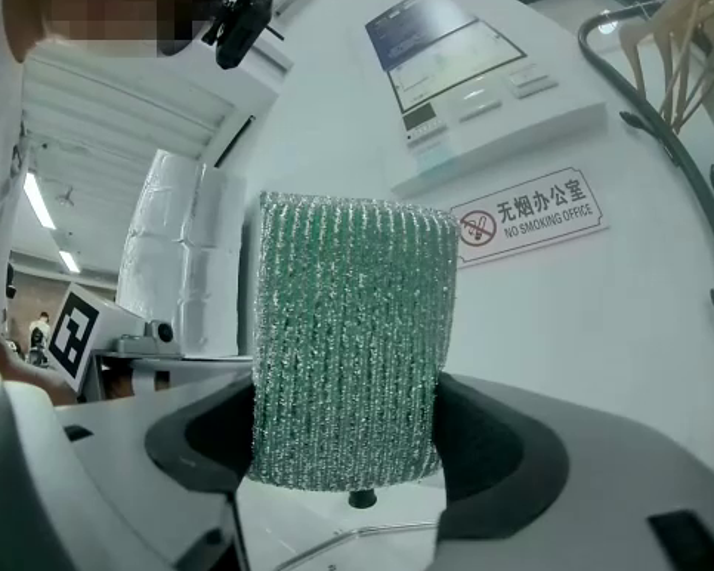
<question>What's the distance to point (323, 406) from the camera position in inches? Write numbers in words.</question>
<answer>Four inches.</answer>
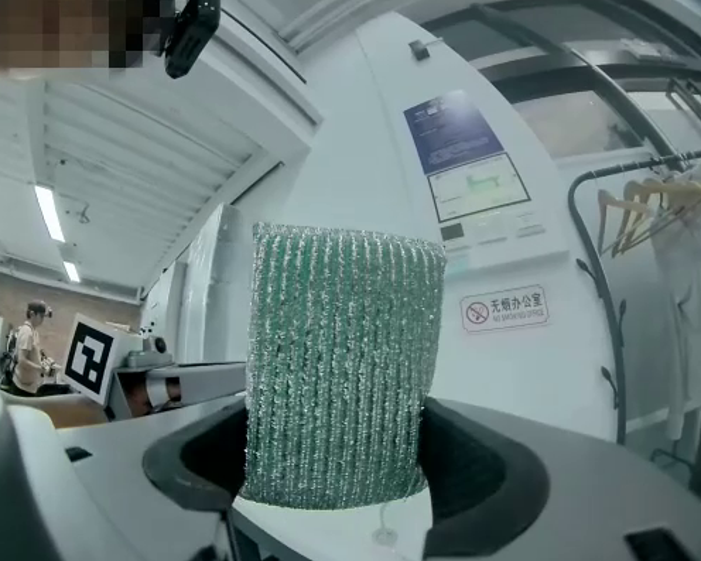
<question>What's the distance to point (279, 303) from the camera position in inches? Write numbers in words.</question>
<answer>Four inches.</answer>
